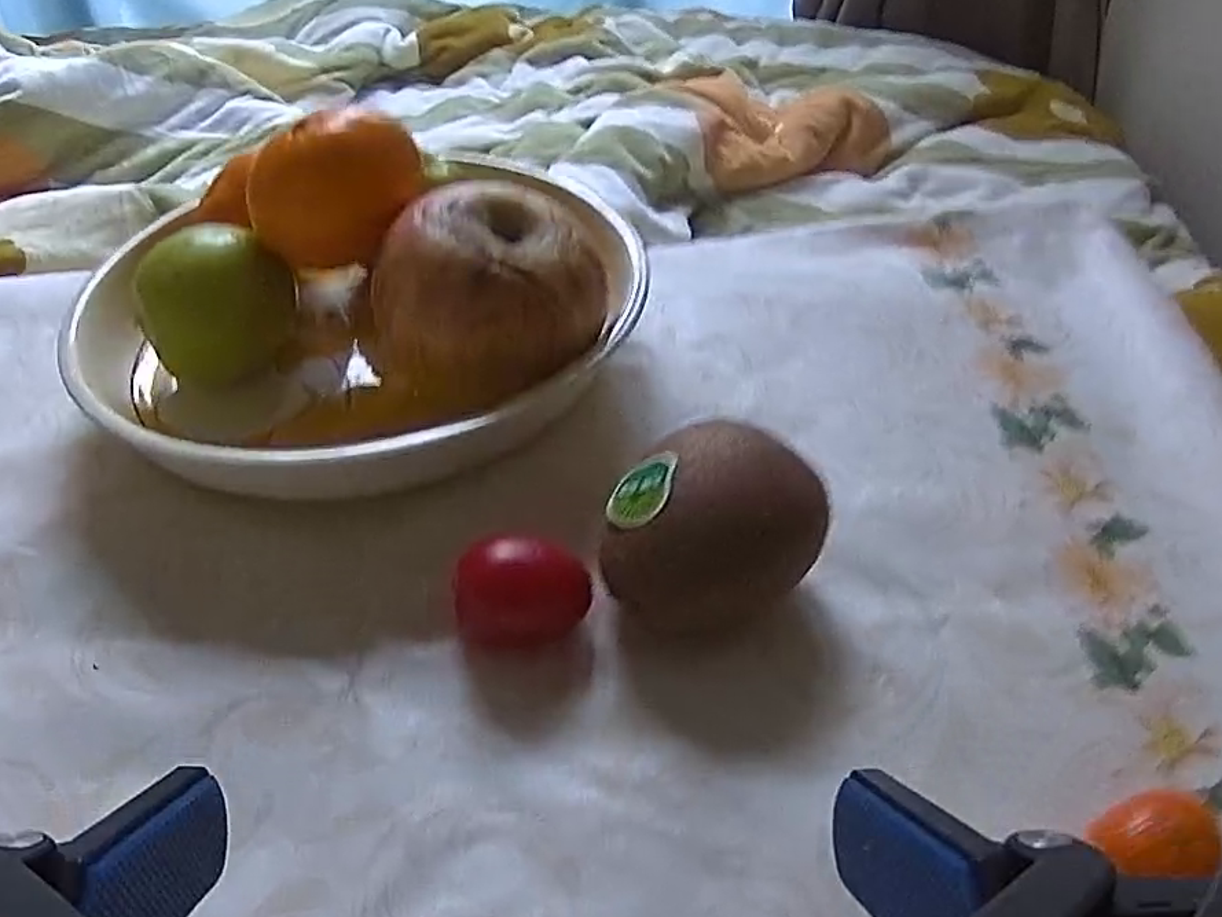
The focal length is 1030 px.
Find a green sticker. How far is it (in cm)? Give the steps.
Pixel: (645, 490)
Opposite edges: (616, 527), (672, 453)
Span in the image = sqrt((672 - 616)^2 + (527 - 453)^2) = 93 px
Actual span: about 2.3 cm
Depth = focal length * actual span / span in the image = 1030 * 2.3 / 93 = 25.5 cm
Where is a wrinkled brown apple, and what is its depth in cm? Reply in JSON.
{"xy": [484, 290], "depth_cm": 26.8}
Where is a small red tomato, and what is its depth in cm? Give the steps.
Pixel: (514, 589)
Opposite edges: (452, 591), (591, 591)
Span in the image = 591 - 452 = 139 px
Actual span: about 3.4 cm
Depth = focal length * actual span / span in the image = 1030 * 3.4 / 139 = 25.2 cm
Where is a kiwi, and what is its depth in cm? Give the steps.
Pixel: (714, 527)
Opposite edges: (629, 611), (790, 450)
Span in the image = sqrt((790 - 629)^2 + (611 - 450)^2) = 228 px
Actual span: about 5.6 cm
Depth = focal length * actual span / span in the image = 1030 * 5.6 / 228 = 25.3 cm
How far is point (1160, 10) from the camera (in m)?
0.935
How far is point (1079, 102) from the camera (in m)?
0.983
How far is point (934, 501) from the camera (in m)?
0.286
